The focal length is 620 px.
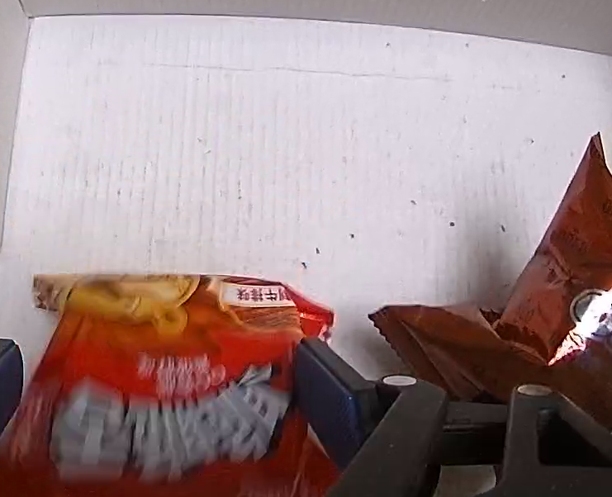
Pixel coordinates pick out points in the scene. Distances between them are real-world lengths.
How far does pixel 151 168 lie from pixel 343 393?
12.5 cm

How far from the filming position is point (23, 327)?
197 mm

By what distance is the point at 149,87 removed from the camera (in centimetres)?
21.8

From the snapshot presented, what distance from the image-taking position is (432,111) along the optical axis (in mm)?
232

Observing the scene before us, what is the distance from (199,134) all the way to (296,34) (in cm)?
5.6

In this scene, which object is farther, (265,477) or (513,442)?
(265,477)

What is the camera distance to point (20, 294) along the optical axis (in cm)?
19.9

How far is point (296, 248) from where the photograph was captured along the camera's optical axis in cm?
21.5

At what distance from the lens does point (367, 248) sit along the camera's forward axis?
0.218 m

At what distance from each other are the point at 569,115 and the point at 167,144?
0.166 metres

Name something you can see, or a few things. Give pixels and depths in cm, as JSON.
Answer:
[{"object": "red noodle packet", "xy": [165, 397], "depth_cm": 14.1}]

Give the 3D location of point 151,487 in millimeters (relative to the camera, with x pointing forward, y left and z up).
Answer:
(135, 34, -57)

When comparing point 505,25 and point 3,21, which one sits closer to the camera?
point 3,21

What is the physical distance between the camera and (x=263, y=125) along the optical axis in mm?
222

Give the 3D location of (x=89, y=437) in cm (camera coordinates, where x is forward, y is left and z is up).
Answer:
(13.5, 4.9, -4.5)

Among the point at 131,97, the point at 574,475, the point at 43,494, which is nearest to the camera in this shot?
the point at 574,475

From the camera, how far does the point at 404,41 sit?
0.235m

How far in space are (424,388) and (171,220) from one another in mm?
127
